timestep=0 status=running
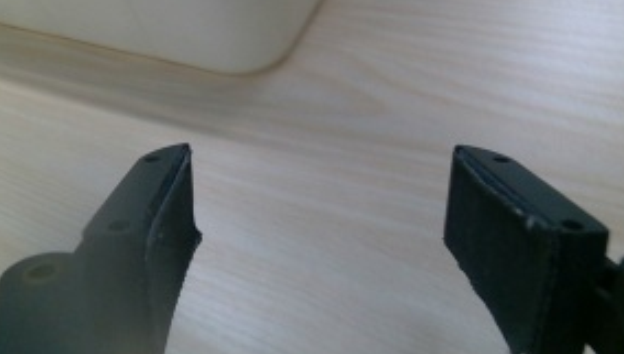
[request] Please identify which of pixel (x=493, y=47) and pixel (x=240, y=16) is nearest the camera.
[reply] Pixel (x=240, y=16) is closest.
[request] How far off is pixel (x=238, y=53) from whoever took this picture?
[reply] The depth is 19.0 centimetres.
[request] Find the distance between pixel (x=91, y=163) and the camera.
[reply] Roughly 18.6 centimetres.
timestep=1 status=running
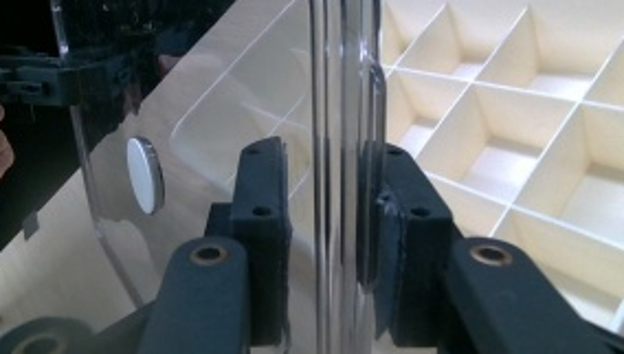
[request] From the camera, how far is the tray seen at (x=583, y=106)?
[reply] Close to 23.1 centimetres.
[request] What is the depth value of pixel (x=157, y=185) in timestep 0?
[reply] Approximately 8.2 centimetres.
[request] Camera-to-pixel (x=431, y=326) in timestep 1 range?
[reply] Depth: 8.1 centimetres.
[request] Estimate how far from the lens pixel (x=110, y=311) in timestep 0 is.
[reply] Close to 7.1 centimetres.
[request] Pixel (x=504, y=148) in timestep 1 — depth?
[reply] Pixel (x=504, y=148) in timestep 1 sits about 28.9 centimetres away.
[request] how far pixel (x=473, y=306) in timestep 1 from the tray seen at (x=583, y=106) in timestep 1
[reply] I'd say 20.3 centimetres.
